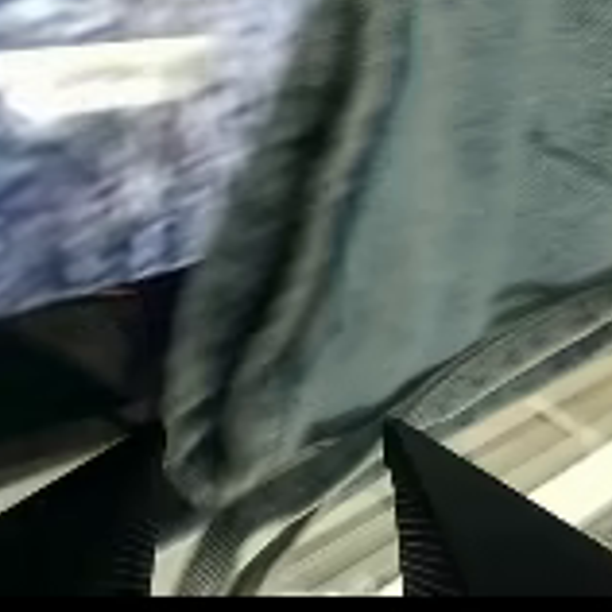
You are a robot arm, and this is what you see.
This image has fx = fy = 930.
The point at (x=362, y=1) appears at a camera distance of 163 mm.
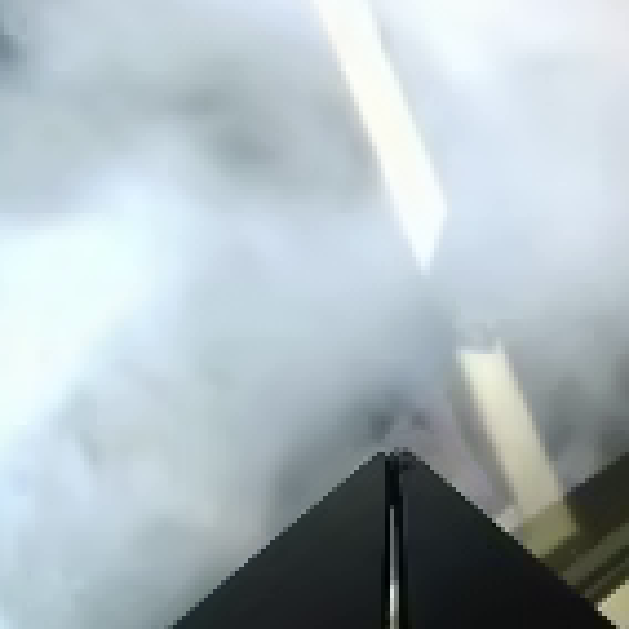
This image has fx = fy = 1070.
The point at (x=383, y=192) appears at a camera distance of 582 mm.
